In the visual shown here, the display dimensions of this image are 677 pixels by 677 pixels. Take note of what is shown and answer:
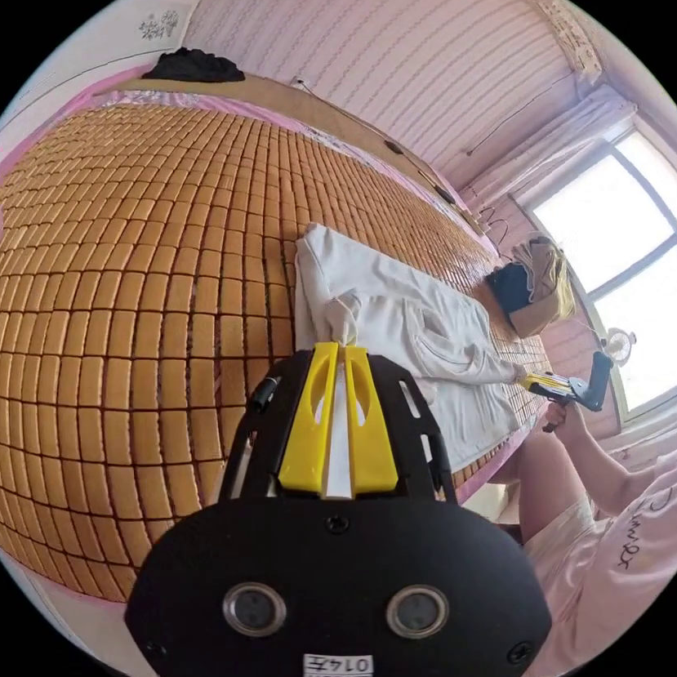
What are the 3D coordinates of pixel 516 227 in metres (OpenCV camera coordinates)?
(1.699, -1.081, 1.662)

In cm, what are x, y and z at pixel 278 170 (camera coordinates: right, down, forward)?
(-12.1, -33.4, 38.1)

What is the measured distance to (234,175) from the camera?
310 mm

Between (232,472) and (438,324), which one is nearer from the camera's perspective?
(232,472)

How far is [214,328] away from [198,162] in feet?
1.052

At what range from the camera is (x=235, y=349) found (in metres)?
0.208

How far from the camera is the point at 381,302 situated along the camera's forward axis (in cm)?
33.2

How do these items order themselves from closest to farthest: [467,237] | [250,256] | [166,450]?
1. [166,450]
2. [250,256]
3. [467,237]

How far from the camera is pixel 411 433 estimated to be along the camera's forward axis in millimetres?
73

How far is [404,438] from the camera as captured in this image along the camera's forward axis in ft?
0.234

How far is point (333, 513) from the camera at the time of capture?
4.7 centimetres

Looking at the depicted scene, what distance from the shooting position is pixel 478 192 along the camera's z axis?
177.4cm

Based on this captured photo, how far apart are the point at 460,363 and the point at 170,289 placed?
0.425 meters

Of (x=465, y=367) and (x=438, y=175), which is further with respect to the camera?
(x=438, y=175)

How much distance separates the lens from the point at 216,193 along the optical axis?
27.6cm

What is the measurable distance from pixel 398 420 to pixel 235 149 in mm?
546

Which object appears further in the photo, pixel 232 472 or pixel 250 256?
pixel 250 256

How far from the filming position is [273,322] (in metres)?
0.242

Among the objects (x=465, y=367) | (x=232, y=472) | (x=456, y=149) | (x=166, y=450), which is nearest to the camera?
(x=232, y=472)

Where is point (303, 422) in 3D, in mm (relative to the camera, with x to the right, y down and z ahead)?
(-13, 30, 78)

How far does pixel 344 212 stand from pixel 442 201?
100.9cm

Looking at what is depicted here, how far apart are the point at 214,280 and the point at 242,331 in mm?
67

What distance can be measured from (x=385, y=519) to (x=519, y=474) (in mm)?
829
